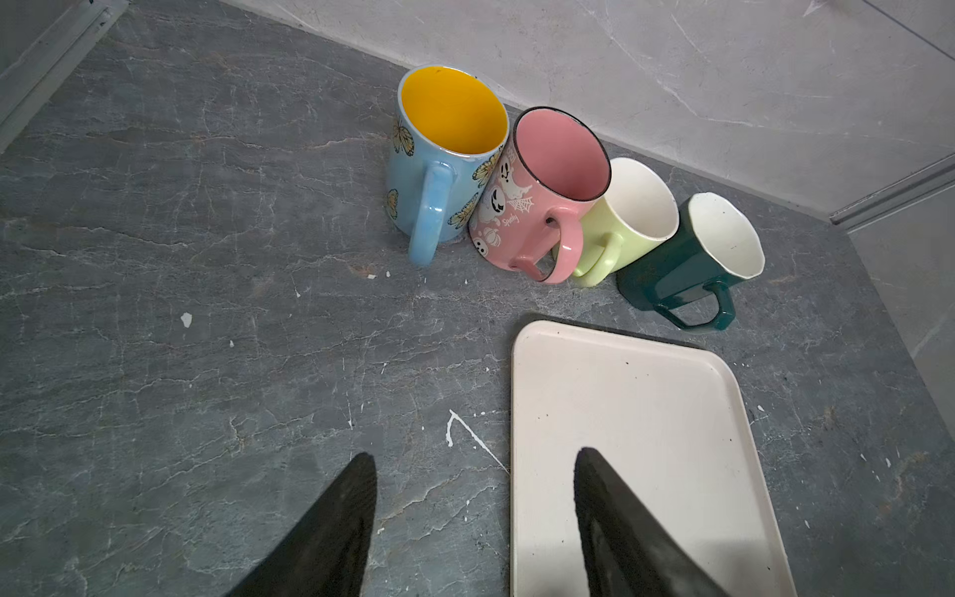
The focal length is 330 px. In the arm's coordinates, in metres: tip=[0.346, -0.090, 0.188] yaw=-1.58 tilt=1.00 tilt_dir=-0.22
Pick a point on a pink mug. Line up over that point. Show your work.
Pink mug: at (552, 172)
Where the gripper would land: (400, 478)
Error right in the picture: about 0.106 m
Error up in the picture: about 0.229 m
Picture right, in the arm's axes = (cos(yaw), sin(yaw)) = (cos(-1.58), sin(-1.58)) = (-0.009, -1.000)
Picture up, in the arm's axes = (-sin(yaw), cos(yaw)) = (1.000, -0.009)
Move = error right * picture right + error up * picture up = 0.106 * (-0.009, -1.000) + 0.229 * (1.000, -0.009) = (0.228, -0.108) m
Goal = tip + move = (0.346, -0.090) + (0.228, -0.108) = (0.574, -0.198) m
Distance to move = sqrt(0.228^2 + (-0.108)^2) = 0.252 m
Lined up before the move (within 0.02 m)? 0.252 >= 0.02, so no
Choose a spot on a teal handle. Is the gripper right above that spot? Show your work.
Teal handle: at (439, 175)
Where the gripper would land: (400, 478)
Error right in the picture: about -0.004 m
Error up in the picture: about 0.167 m
Picture right, in the arm's axes = (cos(yaw), sin(yaw)) = (cos(-1.58), sin(-1.58)) = (-0.009, -1.000)
Picture up, in the arm's axes = (-sin(yaw), cos(yaw)) = (1.000, -0.009)
Move = error right * picture right + error up * picture up = -0.004 * (-0.009, -1.000) + 0.167 * (1.000, -0.009) = (0.167, 0.002) m
Goal = tip + move = (0.346, -0.090) + (0.167, 0.002) = (0.513, -0.088) m
Distance to move = sqrt(0.167^2 + 0.002^2) = 0.167 m
Lined up (within 0.02 m)? 0.167 >= 0.02, so no
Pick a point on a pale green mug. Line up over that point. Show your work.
Pale green mug: at (615, 249)
Where the gripper would land: (400, 478)
Error right in the picture: about 0.145 m
Error up in the picture: about 0.149 m
Picture right, in the arm's axes = (cos(yaw), sin(yaw)) = (cos(-1.58), sin(-1.58)) = (-0.009, -1.000)
Picture up, in the arm's axes = (-sin(yaw), cos(yaw)) = (1.000, -0.009)
Move = error right * picture right + error up * picture up = 0.145 * (-0.009, -1.000) + 0.149 * (1.000, -0.009) = (0.148, -0.146) m
Goal = tip + move = (0.346, -0.090) + (0.148, -0.146) = (0.494, -0.236) m
Distance to move = sqrt(0.148^2 + (-0.146)^2) = 0.208 m
Lined up before the move (within 0.02 m)? 0.208 >= 0.02, so no
